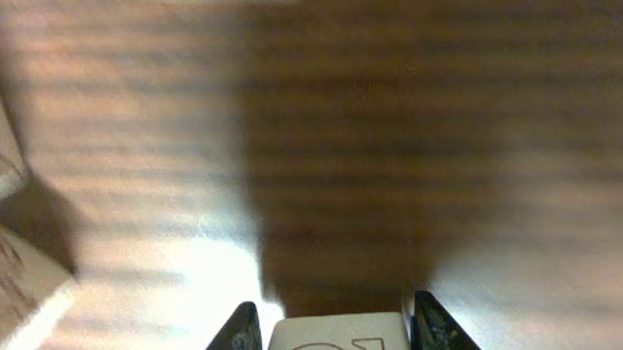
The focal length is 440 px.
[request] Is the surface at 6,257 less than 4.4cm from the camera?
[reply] no
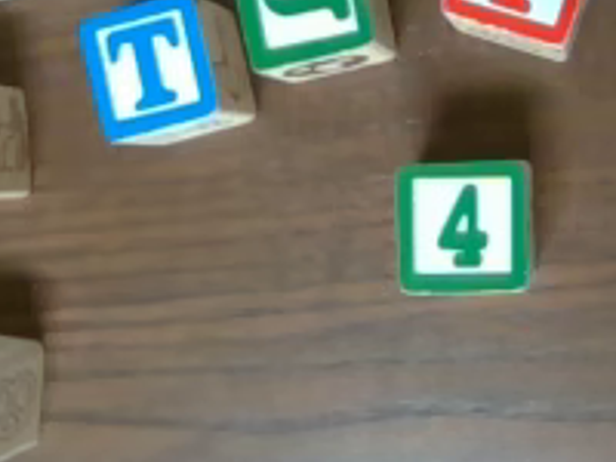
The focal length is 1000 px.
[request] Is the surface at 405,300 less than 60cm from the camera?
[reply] yes
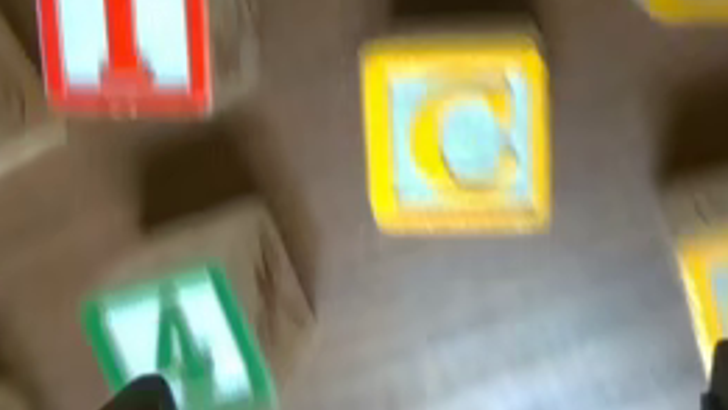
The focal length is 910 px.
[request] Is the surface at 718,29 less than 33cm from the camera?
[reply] yes
